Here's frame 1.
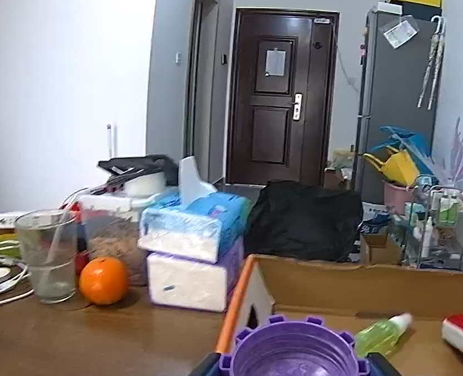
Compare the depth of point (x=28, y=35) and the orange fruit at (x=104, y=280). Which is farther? Point (x=28, y=35).
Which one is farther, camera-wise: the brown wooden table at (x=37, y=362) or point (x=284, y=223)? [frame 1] Point (x=284, y=223).
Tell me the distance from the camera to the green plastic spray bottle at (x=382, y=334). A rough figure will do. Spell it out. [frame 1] Thirty-eight centimetres.
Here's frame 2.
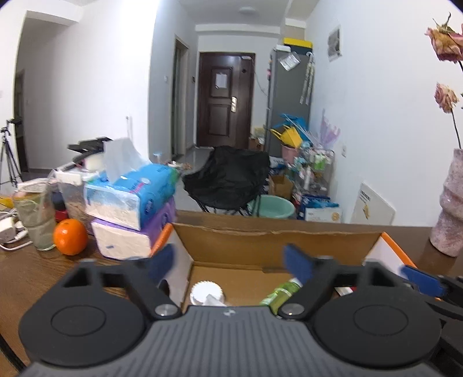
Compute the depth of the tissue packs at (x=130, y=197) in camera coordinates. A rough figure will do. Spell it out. Twenty-six centimetres.
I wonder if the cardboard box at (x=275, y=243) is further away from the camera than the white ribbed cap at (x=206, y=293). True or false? True.
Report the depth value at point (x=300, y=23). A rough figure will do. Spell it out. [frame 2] Two hundred fifty-seven centimetres.
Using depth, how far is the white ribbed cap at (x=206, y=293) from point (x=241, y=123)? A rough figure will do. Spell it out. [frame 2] Four hundred forty-six centimetres.
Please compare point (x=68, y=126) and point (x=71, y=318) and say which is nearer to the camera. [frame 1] Point (x=71, y=318).
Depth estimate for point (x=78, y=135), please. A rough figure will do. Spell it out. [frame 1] Two hundred ninety-two centimetres.
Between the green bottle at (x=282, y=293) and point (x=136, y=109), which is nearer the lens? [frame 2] The green bottle at (x=282, y=293).
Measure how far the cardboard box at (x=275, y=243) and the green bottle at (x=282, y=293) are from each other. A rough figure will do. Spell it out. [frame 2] Eight centimetres.
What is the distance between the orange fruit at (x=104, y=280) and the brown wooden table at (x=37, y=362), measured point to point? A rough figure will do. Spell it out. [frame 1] Fourteen centimetres.
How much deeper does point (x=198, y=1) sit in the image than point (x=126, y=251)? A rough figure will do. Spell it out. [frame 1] Three hundred twelve centimetres.
